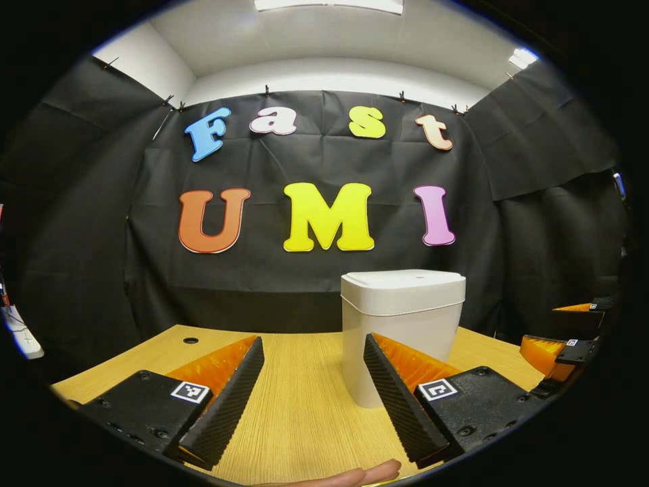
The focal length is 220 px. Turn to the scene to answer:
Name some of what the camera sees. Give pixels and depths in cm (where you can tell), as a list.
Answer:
- white garbage bin (401, 331): 25.0 cm
- wooden desk (299, 412)

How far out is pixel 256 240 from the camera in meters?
0.722

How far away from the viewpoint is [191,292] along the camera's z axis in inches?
25.18

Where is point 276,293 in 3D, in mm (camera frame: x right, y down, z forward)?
(-160, 192, 696)

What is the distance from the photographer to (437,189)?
2.736 feet

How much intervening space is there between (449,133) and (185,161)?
130.8cm

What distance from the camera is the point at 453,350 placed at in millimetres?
454

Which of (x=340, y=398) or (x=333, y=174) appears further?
(x=333, y=174)

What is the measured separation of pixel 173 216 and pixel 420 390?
89.0 centimetres

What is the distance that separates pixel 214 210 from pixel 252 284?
0.337 meters

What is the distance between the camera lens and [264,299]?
2.246ft

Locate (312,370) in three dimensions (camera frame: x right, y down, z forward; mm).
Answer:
(-25, 330, 414)

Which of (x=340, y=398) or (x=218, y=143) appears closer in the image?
(x=340, y=398)

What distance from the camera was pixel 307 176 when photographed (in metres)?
0.801

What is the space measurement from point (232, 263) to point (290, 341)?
35.0cm

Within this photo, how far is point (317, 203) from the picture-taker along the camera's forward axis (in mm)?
782

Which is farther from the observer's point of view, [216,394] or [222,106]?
[222,106]

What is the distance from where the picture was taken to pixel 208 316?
0.638m
